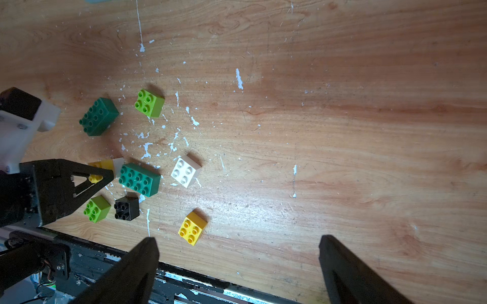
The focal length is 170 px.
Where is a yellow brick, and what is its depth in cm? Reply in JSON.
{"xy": [193, 225], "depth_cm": 25.9}
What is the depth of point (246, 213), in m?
0.253
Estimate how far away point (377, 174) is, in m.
0.204
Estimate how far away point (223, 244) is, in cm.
26.8
